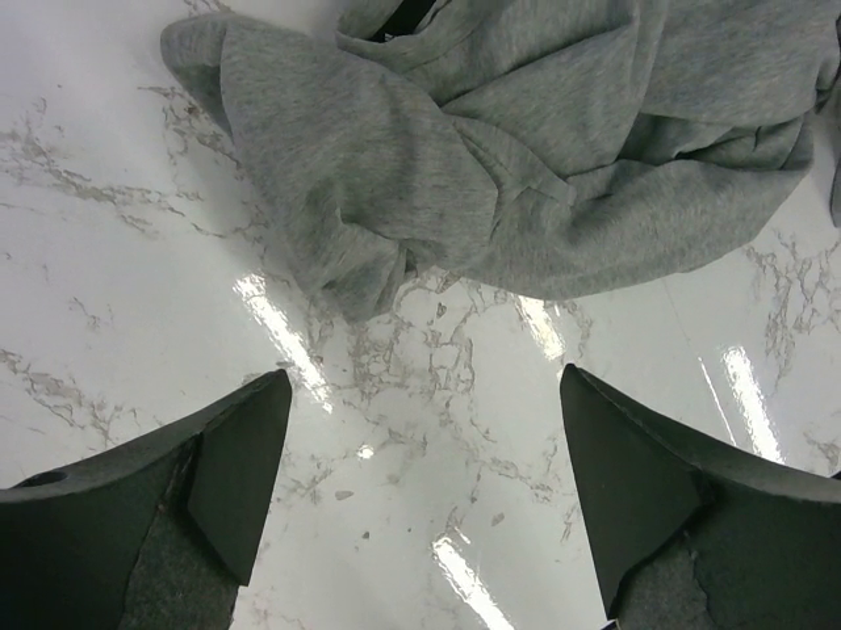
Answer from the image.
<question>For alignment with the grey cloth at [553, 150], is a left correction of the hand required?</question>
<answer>no</answer>
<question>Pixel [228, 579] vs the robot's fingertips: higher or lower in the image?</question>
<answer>lower</answer>
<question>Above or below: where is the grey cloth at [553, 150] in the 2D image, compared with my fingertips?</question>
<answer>above</answer>
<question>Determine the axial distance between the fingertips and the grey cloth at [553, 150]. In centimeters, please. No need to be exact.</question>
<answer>16</answer>
